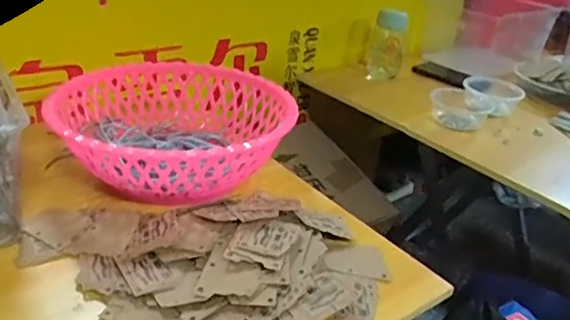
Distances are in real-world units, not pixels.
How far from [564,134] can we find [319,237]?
678mm

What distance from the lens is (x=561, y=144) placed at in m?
1.010

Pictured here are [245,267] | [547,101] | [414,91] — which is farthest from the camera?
[414,91]

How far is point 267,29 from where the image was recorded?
107.4 cm

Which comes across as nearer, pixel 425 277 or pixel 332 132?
pixel 425 277

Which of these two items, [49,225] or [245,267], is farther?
[49,225]

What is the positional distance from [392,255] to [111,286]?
0.308 meters

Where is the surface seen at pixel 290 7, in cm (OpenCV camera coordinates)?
(1.1, -31.1, 108.6)

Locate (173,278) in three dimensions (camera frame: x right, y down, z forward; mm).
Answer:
(-107, 114, 515)

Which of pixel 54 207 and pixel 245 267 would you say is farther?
pixel 54 207

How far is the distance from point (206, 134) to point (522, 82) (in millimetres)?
815

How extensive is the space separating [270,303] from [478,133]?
2.105 ft

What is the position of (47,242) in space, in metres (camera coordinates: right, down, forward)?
(-0.253, 0.088, 0.567)

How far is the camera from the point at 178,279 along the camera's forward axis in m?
0.512

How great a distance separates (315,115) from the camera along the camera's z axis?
1614 mm

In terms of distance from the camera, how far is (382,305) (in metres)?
0.539

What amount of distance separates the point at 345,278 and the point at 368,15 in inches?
32.03

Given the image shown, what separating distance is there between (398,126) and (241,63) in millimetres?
339

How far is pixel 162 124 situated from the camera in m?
0.815

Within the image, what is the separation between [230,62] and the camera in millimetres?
1050

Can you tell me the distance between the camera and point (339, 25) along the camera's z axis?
3.901 feet

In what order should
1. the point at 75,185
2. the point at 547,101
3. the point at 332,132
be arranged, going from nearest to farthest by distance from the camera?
the point at 75,185
the point at 547,101
the point at 332,132

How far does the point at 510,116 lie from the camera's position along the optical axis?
1.048 meters
